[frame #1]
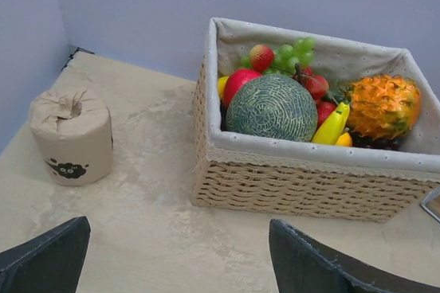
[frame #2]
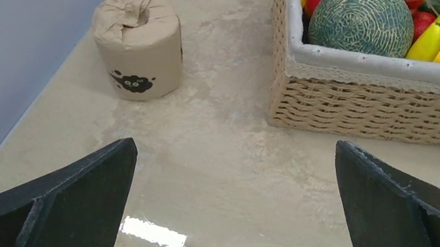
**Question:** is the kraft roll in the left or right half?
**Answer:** left

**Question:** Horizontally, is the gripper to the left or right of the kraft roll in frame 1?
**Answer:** right

